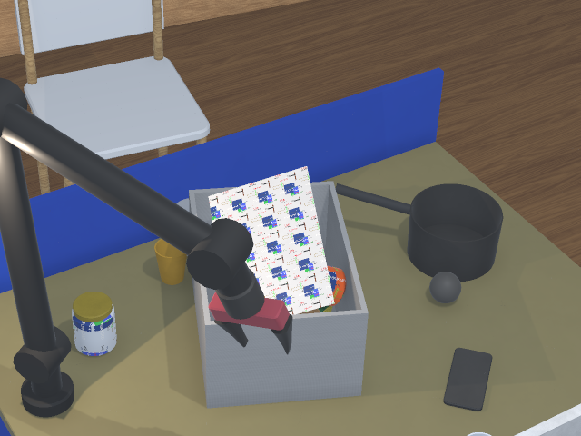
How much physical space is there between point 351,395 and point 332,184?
445mm

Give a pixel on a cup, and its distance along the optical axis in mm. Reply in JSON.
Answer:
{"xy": [170, 262], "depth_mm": 2663}

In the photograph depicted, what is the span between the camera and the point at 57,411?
7.910 feet

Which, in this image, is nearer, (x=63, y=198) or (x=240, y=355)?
(x=240, y=355)

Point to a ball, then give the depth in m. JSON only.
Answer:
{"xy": [445, 287], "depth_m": 2.647}

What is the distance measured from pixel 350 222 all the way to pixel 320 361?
0.560 metres

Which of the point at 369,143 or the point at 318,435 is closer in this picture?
the point at 318,435

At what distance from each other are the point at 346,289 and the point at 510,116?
2.071 meters

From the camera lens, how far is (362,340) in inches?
93.88

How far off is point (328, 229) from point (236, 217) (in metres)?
0.257

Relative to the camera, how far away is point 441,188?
2826 mm

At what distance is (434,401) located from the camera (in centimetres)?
247.5

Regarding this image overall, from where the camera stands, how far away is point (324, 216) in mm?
2692

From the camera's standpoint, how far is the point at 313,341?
237.0 cm

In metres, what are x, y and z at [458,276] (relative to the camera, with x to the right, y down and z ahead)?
(0.361, 0.125, 2.735)

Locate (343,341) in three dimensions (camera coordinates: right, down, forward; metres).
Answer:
(0.099, 0.229, 2.379)

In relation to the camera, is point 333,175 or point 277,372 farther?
point 333,175

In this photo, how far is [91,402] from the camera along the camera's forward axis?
2.448 meters

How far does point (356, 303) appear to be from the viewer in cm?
240.3
